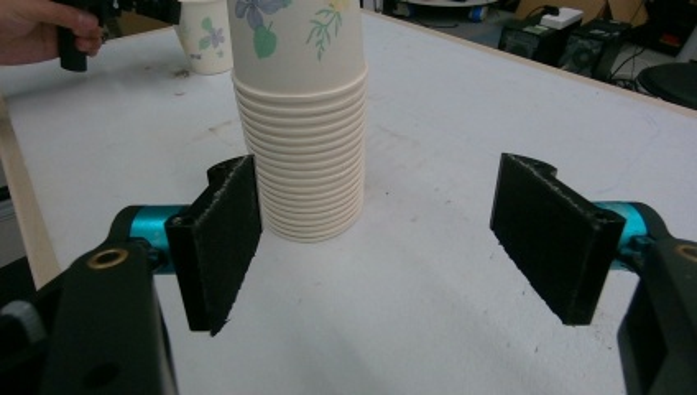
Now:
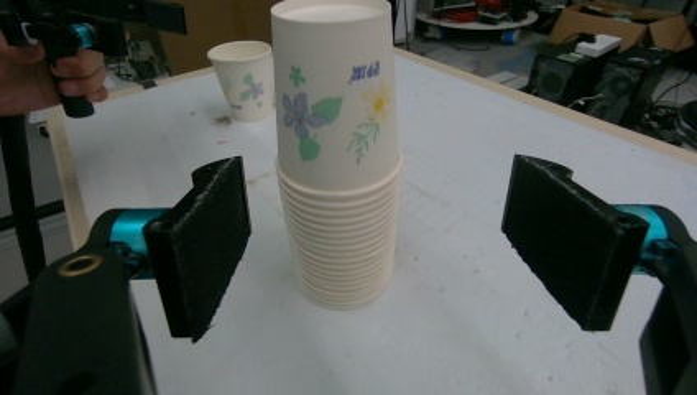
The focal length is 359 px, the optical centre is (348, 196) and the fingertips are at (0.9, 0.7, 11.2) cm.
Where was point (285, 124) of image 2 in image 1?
[237, 15]
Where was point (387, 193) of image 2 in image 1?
[353, 100]
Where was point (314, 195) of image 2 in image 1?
[272, 99]
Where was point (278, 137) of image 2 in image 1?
[231, 37]
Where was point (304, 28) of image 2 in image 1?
out of view
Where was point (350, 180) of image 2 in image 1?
[312, 79]
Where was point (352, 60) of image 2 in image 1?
out of view
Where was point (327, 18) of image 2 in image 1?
out of view
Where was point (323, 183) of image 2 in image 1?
[281, 84]
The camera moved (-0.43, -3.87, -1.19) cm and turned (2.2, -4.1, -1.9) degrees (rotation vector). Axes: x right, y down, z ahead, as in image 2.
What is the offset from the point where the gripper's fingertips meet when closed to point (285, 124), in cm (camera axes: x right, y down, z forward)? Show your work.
Match in image 1: (237, 15)
Lens distortion: small
Without the rotation = (237, 15) rotated by (-2.2, 4.1, 1.9) degrees = (272, 32)
Disparity in y = 32 - 124 = -92 px
Pixels from centre = 32 - 196 = -164 px
Depth = (focal length · move down - pixels from centre · move ahead) / disparity = (359 · (-3.87) - (-164) · (-1.19)) / (-92) = (-1389.33 - 195.16) / (-92) = -1584.49 / (-92) = 17.2 cm
Right of the camera = (x - centre x) · depth / focal length = (285 - 348) · 17.2 / 359 = -3.0 cm
Down from the camera = (y - centre y) · depth / focal length = (124 - 196) · 17.2 / 359 = -3.4 cm
From the fingertips = (right, down, depth) - fingertips = (-3.0, -3.4, 17.2) - (0.9, 0.7, 11.2) = (-3.9, -4.1, 6.0) cm
Would the fingertips close on that exact spot? no
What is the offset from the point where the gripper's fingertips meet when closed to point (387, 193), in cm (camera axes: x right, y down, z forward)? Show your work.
Match in image 1: (353, 100)
Lens distortion: small
Without the rotation = (353, 100) rotated by (-2.2, 4.1, 1.9) degrees = (382, 115)
Disparity in y = 115 - 193 = -78 px
Pixels from centre = 115 - 196 = -81 px
Depth = (focal length · move down - pixels from centre · move ahead) / disparity = (359 · (-3.87) - (-81) · (-1.19)) / (-78) = (-1389.33 - 96.39) / (-78) = -1485.72 / (-78) = 19.0 cm
Right of the camera = (x - centre x) · depth / focal length = (387 - 348) · 19.0 / 359 = 2.1 cm
Down from the camera = (y - centre y) · depth / focal length = (193 - 196) · 19.0 / 359 = -0.2 cm
From the fingertips = (right, down, depth) - fingertips = (2.1, -0.2, 19.0) - (0.9, 0.7, 11.2) = (1.2, -0.9, 7.8) cm
Would the fingertips close on that exact spot? no
